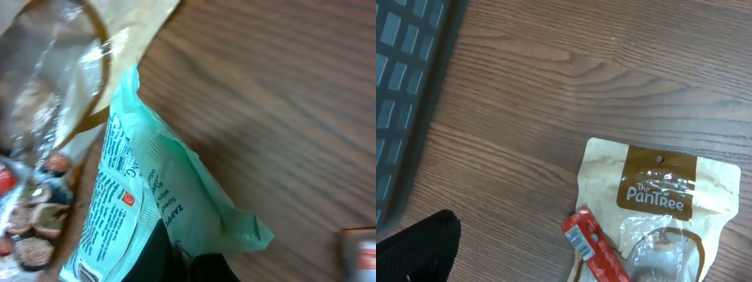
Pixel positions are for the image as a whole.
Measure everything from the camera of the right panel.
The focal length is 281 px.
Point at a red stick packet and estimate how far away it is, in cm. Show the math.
Pixel: (595, 247)
Edges: (582, 259), (608, 242)
Apparent size = sqrt((608 - 582)**2 + (259 - 242)**2) = 31 px
Real size ~ 3.0 cm
Distance = focal length * real size / apparent size = 281 * 3.0 / 31 = 27.2 cm
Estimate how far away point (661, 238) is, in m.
0.261
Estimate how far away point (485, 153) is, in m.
0.318
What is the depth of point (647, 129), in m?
0.294
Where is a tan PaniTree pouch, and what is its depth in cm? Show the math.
Pixel: (658, 191)
Edges: (576, 203), (722, 227)
Apparent size = sqrt((722 - 576)**2 + (227 - 203)**2) = 148 px
Real size ~ 14.6 cm
Distance = focal length * real size / apparent size = 281 * 14.6 / 148 = 27.7 cm
